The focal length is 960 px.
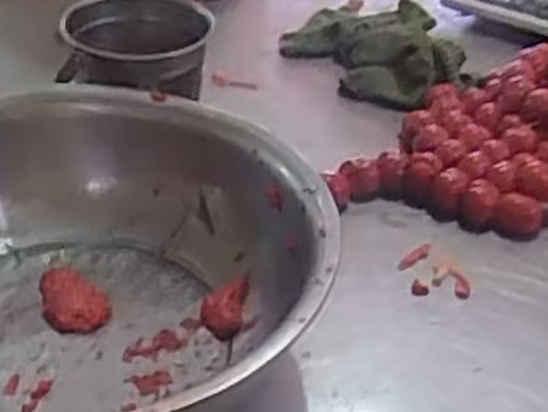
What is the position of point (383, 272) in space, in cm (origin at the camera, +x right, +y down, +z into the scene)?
(9.0, 5.5, 78.8)

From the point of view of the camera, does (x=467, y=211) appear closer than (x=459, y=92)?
Yes

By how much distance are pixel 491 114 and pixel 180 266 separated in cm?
36.8

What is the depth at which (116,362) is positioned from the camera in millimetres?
700

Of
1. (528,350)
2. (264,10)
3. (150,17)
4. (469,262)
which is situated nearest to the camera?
(528,350)

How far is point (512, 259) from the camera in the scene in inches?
32.31

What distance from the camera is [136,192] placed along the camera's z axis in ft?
2.618

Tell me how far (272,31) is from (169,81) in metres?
0.355

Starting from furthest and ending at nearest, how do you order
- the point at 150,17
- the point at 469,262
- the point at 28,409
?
the point at 150,17 > the point at 469,262 > the point at 28,409

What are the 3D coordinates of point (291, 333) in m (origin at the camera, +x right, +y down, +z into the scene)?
(0.010, 0.075, 0.570)

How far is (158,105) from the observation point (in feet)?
2.608

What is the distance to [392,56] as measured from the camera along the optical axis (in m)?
1.033

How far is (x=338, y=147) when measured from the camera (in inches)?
40.25

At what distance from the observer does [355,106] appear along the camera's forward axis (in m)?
1.032

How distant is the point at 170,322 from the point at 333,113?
0.365 metres

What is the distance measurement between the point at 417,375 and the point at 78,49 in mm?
396

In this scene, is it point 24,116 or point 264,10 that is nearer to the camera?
point 24,116

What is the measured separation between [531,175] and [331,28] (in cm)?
35.6

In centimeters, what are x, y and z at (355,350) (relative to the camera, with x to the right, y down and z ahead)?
(6.0, 10.7, 71.0)

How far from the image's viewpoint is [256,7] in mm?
1209

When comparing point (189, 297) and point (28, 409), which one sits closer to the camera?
point (28, 409)

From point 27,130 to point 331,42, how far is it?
0.443 m

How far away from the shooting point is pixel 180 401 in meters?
0.520
